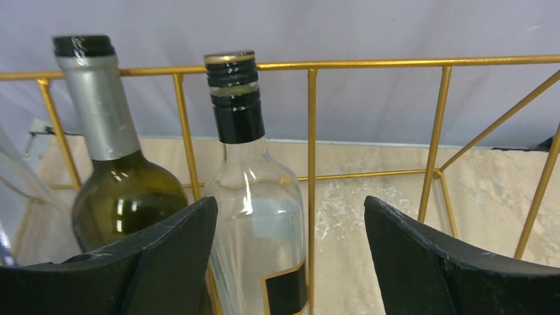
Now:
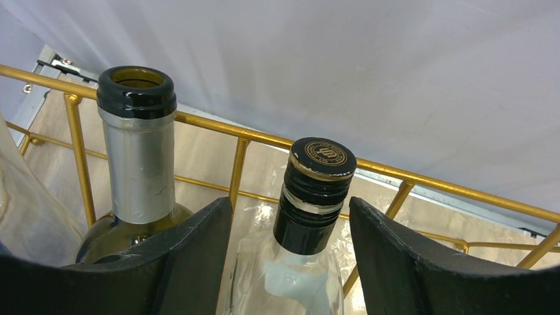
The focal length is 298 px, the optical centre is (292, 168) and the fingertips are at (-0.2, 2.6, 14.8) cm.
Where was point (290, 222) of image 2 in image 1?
[218, 110]
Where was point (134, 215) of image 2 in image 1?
[104, 151]
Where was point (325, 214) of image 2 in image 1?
[243, 94]
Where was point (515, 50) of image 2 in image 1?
out of view
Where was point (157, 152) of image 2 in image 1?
[108, 87]
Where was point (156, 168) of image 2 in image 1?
[113, 105]
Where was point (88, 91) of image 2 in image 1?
[55, 73]
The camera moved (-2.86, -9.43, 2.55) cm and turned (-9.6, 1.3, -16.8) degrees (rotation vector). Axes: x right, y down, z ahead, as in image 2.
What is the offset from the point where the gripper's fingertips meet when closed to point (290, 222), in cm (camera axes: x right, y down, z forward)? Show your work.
Same point in image 1: (218, 110)
Lens distortion: small
With the camera's turn undone = (218, 110) rotated by (9.6, -1.3, 16.8) degrees = (235, 35)
Parallax in y = 35 − 222 = -187 px
Pixels from centre = 35 − 168 = -133 px
Depth = (focal length × move down − pixels from centre × move ahead) / parallax = (298 × (-9.43) − (-133) × 2.55) / (-187) = (-2810.14 − (-339.15)) / (-187) = -2470.99 / (-187) = 13.2 cm
Right of the camera = (x − centre x) × depth / focal length = (290 − 292) × 13.2 / 298 = -0.1 cm
Down from the camera = (y − centre y) × depth / focal length = (222 − 168) × 13.2 / 298 = 2.4 cm
From the fingertips = (right, down, depth) − fingertips = (-0.1, 2.4, 13.2) − (-0.2, 2.6, 14.8) = (0.1, -0.2, -1.6) cm
Would the fingertips close on that exact spot? maybe
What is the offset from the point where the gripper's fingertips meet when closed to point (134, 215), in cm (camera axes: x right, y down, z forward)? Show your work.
Same point in image 1: (104, 151)
Lens distortion: small
With the camera's turn undone = (104, 151) rotated by (9.6, -1.3, 16.8) degrees = (108, 42)
Parallax in y = 42 − 215 = -173 px
Pixels from centre = 42 − 168 = -126 px
Depth = (focal length × move down − pixels from centre × move ahead) / parallax = (298 × (-9.43) − (-126) × 2.55) / (-173) = (-2810.14 − (-321.3)) / (-173) = -2488.84 / (-173) = 14.4 cm
Right of the camera = (x − centre x) × depth / focal length = (134 − 292) × 14.4 / 298 = -7.6 cm
Down from the camera = (y − centre y) × depth / focal length = (215 − 168) × 14.4 / 298 = 2.3 cm
From the fingertips = (right, down, depth) − fingertips = (-7.6, 2.3, 14.4) − (-0.2, 2.6, 14.8) = (-7.4, -0.3, -0.4) cm
Would the fingertips close on that exact spot? no
